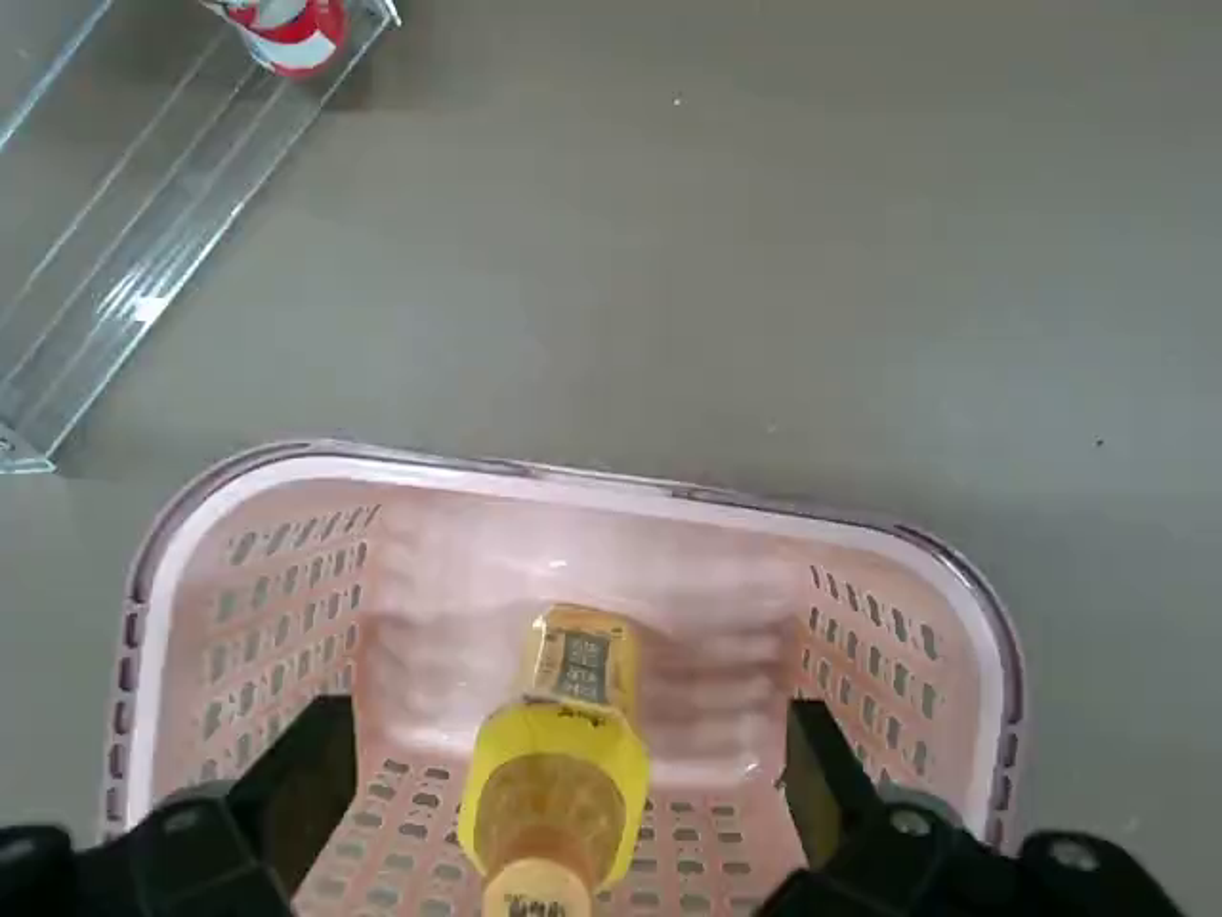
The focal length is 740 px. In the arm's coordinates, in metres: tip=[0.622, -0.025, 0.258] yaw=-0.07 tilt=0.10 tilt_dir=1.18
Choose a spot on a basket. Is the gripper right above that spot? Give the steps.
Basket: pixel (316, 568)
Spot straight below the gripper: (592, 546)
Error right in the picture ≈ -0.126 m
Error up in the picture ≈ -0.001 m
Picture right, in the arm's axes = (cos(yaw), sin(yaw)) = (cos(-0.07), sin(-0.07)) = (0.998, -0.070)
Picture up, in the arm's axes = (-sin(yaw), cos(yaw)) = (0.070, 0.998)
Move = error right * picture right + error up * picture up = -0.126 * (0.998, -0.070) + (-0.001) * (0.070, 0.998) = (-0.126, 0.008) m
Target = tip + move = (0.622, -0.025) + (-0.126, 0.008) = (0.496, -0.017) m
Distance to move = sqrt((-0.126)^2 + 0.008^2) = 0.126 m
Lined up (within 0.02 m)? 0.126 >= 0.02, so no
